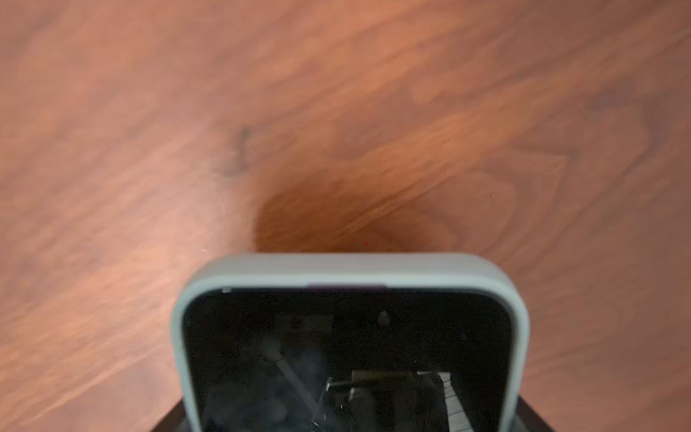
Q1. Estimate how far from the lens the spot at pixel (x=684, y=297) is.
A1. about 11.4 centimeters

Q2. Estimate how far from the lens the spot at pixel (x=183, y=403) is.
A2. about 8.8 centimeters

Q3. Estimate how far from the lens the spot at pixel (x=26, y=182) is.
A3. about 10.2 centimeters

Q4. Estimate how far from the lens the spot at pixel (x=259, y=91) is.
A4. about 9.3 centimeters

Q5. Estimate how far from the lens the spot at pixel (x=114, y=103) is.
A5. about 9.5 centimeters

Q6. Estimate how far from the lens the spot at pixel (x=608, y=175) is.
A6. about 10.1 centimeters

